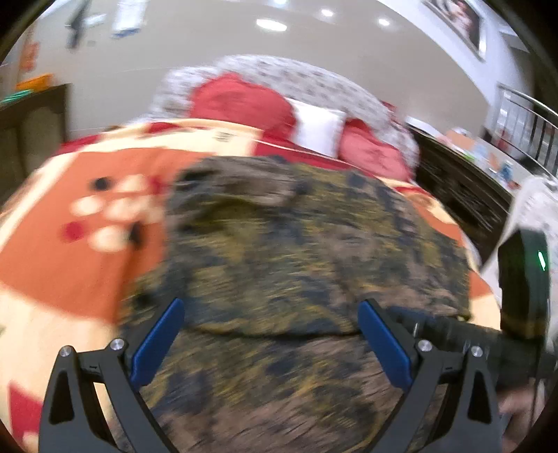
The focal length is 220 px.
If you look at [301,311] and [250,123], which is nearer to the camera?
[301,311]

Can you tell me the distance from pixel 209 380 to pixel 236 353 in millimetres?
29

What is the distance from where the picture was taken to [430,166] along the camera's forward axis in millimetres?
983

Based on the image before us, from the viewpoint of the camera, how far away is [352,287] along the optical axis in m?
0.207

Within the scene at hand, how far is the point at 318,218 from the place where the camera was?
0.257 m

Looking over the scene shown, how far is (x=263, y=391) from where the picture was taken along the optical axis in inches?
4.68

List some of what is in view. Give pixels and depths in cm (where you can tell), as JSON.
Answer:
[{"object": "dark wooden cabinet", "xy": [460, 198]}, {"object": "white pillow", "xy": [317, 129], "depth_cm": 71.6}]

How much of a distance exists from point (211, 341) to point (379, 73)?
1.506 m

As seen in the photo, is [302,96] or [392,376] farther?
[302,96]

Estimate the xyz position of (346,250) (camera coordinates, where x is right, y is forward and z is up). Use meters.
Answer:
(0.088, 0.235, -0.014)

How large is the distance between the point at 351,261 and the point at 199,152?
25.6cm

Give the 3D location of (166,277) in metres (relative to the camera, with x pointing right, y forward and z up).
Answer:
(-0.084, 0.156, -0.032)

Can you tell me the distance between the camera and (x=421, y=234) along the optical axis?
0.285 meters

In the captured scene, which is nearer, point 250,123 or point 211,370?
point 211,370

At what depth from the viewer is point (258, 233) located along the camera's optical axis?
0.721 ft

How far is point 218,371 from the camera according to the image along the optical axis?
12.3 cm

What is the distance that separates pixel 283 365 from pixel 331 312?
2.73 inches

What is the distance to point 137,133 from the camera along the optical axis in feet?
1.113
